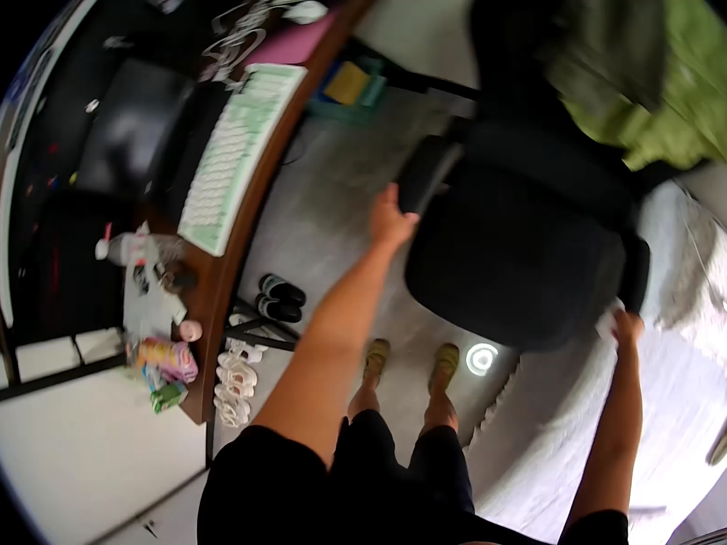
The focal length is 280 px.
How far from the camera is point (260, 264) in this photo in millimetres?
1326

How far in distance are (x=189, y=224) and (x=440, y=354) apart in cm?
97.8

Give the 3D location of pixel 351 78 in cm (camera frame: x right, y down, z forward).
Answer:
(-6.9, -82.0, 96.9)

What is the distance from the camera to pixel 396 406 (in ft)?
4.163

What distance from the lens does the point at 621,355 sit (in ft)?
1.043

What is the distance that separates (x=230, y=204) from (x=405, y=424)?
1280mm

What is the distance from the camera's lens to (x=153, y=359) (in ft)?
1.900

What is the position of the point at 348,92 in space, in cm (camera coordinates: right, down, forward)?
(-7.8, -75.4, 98.9)

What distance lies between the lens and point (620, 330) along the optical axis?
0.342m

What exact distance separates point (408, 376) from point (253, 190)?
111.2 cm

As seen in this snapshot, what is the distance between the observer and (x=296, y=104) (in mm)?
471

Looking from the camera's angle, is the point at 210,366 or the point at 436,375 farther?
the point at 436,375

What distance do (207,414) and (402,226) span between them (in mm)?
676

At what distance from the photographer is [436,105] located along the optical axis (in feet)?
4.082

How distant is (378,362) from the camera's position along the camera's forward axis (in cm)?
111.8

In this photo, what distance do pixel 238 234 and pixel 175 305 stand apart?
26.7 centimetres

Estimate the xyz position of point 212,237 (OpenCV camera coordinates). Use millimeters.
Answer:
(-296, -70, 485)

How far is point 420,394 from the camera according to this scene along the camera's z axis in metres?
1.243

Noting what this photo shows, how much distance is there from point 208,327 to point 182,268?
0.144m
